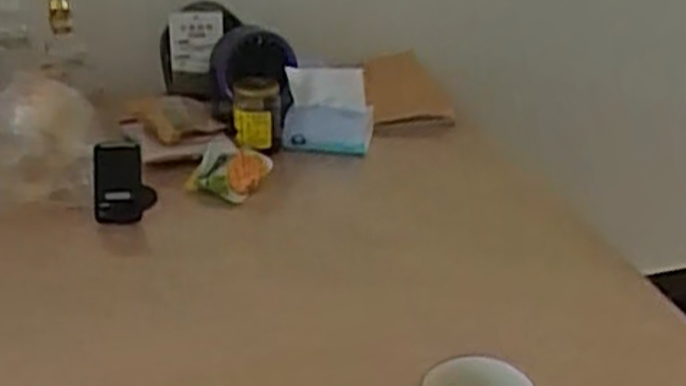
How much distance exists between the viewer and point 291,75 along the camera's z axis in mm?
1375

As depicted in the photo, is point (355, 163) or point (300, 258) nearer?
point (300, 258)

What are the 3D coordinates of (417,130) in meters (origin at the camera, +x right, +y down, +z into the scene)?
(0.111, -0.094, 1.396)

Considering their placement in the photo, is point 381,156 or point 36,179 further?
point 381,156

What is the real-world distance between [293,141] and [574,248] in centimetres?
43.8

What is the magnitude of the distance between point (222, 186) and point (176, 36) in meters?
0.257

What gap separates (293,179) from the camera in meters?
1.285

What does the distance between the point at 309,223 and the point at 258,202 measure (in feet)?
0.295

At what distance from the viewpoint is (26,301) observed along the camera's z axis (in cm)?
125.1

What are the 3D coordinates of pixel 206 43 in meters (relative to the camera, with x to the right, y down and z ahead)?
(-0.207, -0.225, 1.408)

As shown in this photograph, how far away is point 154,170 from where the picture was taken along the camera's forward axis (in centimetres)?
133.7

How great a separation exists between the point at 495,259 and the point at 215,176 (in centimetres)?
39.7

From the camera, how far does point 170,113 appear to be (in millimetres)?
1320

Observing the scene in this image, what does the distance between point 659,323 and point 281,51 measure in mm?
701

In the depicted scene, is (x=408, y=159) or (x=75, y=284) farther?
(x=408, y=159)

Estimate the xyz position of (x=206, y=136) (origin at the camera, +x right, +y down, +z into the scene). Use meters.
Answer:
(-0.199, -0.083, 1.348)

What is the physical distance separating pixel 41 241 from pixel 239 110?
32.6 centimetres

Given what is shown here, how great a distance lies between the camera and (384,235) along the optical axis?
1220 millimetres

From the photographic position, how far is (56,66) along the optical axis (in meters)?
1.253

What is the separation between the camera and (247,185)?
1303 millimetres

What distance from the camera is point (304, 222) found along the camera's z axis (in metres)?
1.198
